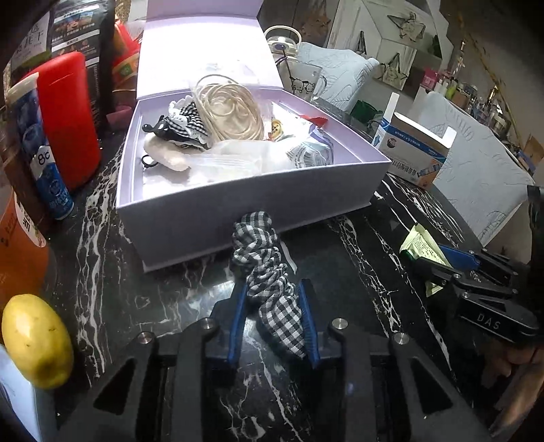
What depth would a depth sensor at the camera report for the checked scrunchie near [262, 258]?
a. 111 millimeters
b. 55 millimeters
a.
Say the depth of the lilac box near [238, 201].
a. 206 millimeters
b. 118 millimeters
b.
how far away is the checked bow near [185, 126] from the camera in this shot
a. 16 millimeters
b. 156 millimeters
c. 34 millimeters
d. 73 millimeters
b.
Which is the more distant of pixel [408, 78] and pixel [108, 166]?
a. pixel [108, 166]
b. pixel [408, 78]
b.
